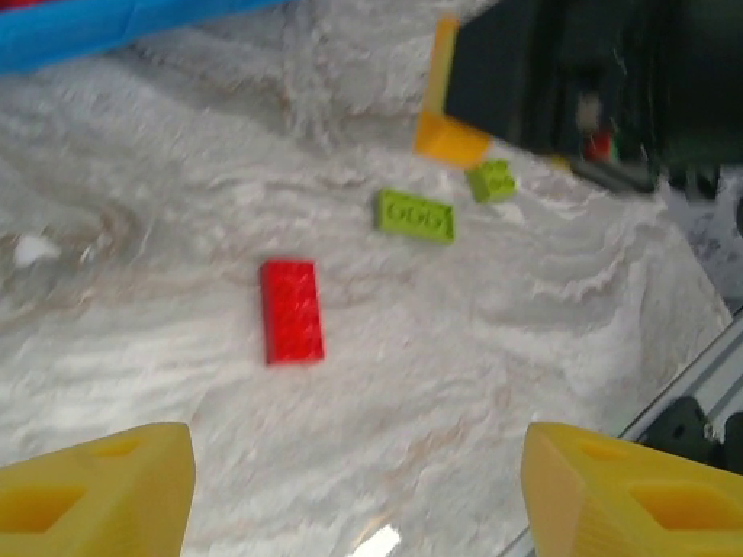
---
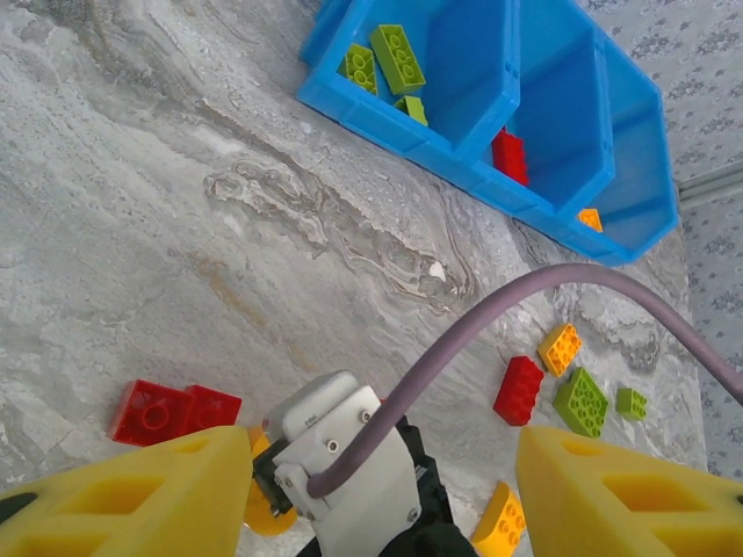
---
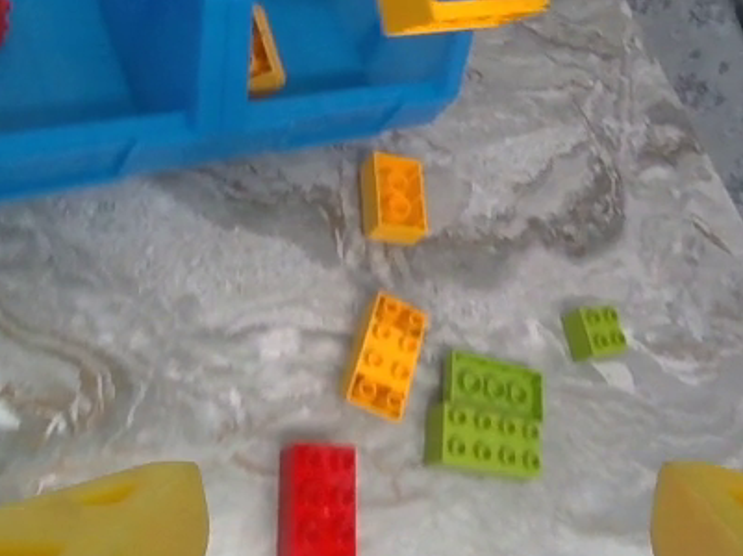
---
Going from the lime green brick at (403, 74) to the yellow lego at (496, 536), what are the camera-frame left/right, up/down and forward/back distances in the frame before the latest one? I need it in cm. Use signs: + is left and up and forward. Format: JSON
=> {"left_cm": -7.7, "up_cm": -42.2, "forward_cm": -5.4}
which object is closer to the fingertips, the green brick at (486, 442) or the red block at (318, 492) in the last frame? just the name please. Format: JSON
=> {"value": "red block"}
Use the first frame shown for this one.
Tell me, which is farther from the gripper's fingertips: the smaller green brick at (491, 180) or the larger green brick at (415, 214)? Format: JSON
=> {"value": "smaller green brick"}
